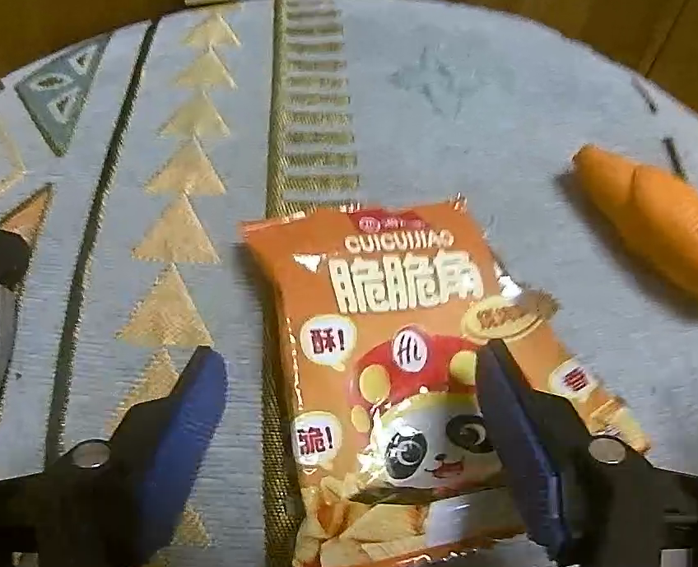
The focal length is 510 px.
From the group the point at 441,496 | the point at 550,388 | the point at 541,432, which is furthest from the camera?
the point at 550,388

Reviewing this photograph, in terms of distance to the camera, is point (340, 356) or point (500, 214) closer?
point (340, 356)

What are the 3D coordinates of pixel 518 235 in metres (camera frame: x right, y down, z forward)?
(0.058, -0.015, 0.164)

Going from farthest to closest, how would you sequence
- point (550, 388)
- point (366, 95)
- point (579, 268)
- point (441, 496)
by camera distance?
point (366, 95), point (579, 268), point (550, 388), point (441, 496)

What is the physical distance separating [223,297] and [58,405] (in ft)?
0.190

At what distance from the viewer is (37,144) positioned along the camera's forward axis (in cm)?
16.3

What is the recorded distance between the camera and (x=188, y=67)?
189mm

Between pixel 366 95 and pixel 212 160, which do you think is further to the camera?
pixel 366 95

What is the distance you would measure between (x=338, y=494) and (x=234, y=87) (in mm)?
153

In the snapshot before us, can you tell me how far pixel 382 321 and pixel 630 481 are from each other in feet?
0.254

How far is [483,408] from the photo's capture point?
0.367 ft

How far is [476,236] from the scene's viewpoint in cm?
15.7

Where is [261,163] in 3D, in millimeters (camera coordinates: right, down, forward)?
(-30, -41, 168)

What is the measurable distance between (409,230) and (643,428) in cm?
9.7

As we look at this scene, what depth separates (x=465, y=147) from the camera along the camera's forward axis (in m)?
0.181

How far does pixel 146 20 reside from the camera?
0.211 m

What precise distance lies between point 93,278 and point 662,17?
41.1cm

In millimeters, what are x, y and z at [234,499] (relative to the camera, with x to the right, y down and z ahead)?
(-28, 54, 116)

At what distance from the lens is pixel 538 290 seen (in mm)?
154

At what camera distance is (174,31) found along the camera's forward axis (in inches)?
7.80

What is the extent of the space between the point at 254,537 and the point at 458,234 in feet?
0.348

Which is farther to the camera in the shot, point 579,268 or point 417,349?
point 579,268

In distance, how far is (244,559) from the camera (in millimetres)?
108
